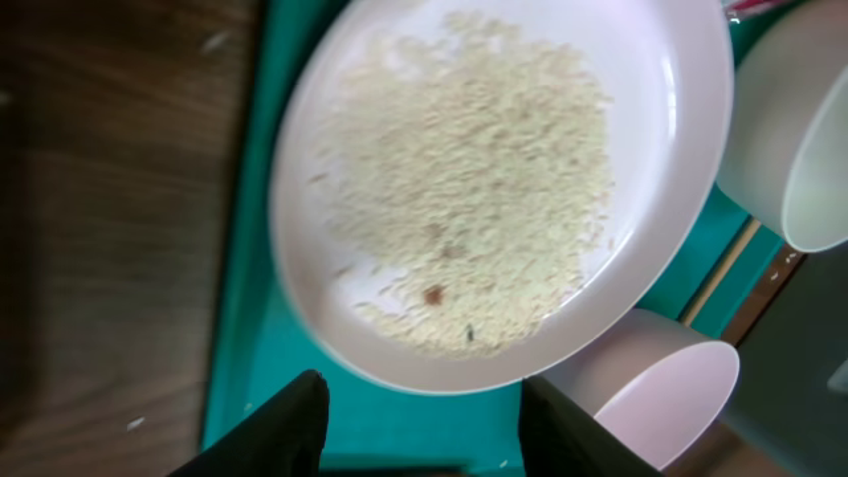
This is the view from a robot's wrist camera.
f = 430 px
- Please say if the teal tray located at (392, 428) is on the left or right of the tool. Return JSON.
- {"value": "left"}
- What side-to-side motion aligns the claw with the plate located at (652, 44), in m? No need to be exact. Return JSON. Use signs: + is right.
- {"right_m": 0.09}
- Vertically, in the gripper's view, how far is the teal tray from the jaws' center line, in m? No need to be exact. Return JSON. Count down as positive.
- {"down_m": 0.12}
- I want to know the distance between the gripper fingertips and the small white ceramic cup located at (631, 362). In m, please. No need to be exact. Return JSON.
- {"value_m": 0.15}
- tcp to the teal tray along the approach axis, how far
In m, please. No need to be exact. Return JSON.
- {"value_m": 0.09}
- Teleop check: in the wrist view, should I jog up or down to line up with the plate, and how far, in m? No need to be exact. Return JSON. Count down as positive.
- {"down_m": -0.07}
